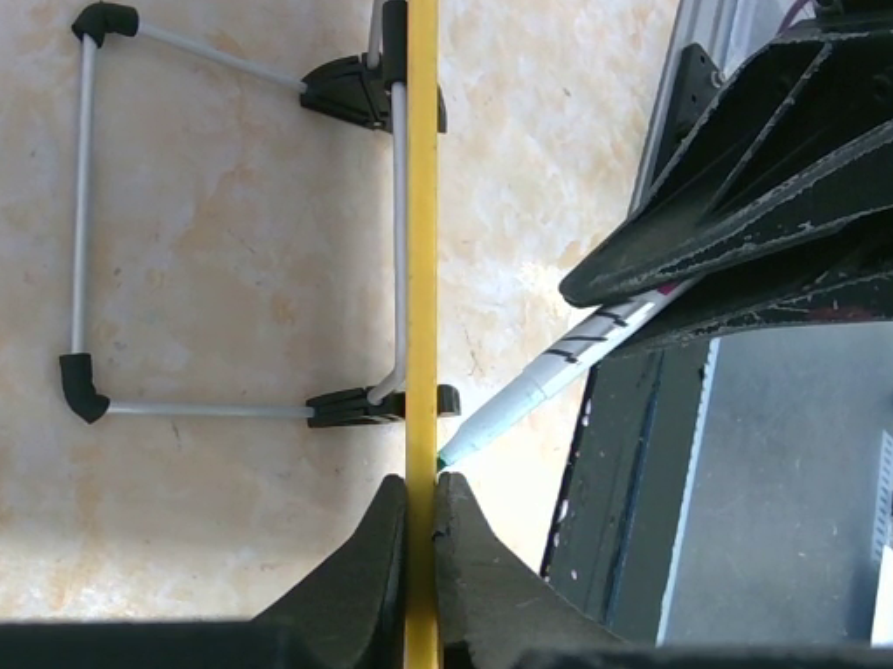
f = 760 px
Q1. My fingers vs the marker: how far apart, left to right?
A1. My estimate is 4.4 cm right.

